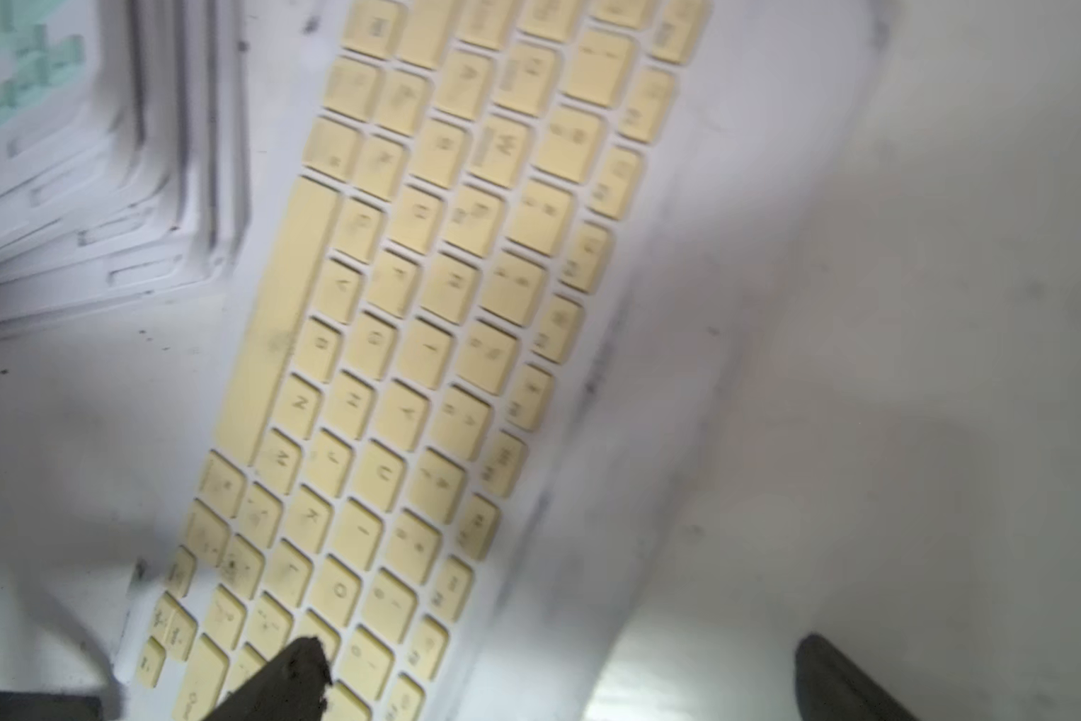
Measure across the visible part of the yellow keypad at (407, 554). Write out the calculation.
Real span ≈ 1.5 cm
Opposite edges: (400, 573), (422, 521)
Span in pixels = √((422 − 400)² + (573 − 521)²) = 56 px
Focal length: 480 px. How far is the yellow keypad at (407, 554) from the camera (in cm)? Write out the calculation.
Distance from the camera = focal length × real span / span in pixels = 480 × 1.5 / 56 = 12.9 cm
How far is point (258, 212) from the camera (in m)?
0.153
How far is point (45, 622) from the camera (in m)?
0.190
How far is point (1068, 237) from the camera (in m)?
0.085
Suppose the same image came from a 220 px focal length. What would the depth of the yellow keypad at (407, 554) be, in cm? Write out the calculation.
Distance from the camera = focal length × real span / span in pixels = 220 × 1.5 / 56 = 5.9 cm
